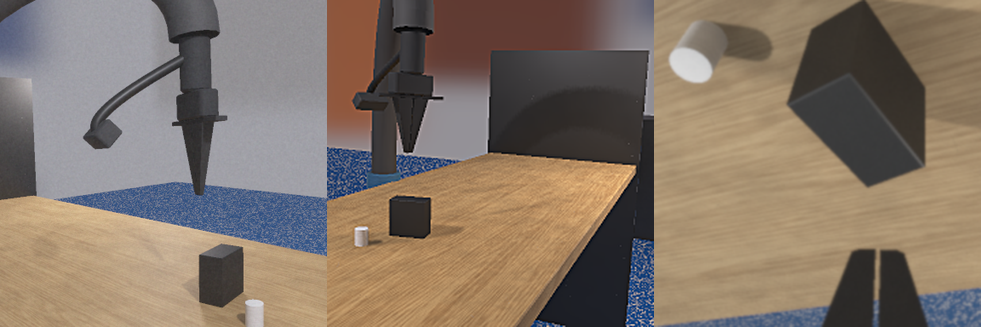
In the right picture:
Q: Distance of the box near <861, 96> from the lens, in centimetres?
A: roughly 18.6 centimetres
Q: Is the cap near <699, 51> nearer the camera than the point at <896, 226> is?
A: yes
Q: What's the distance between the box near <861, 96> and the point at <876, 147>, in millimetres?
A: roughly 30 millimetres
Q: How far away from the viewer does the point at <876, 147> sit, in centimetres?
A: roughly 20.6 centimetres
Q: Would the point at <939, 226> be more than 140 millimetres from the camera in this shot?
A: yes
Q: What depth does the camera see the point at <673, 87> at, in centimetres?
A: roughly 28.8 centimetres
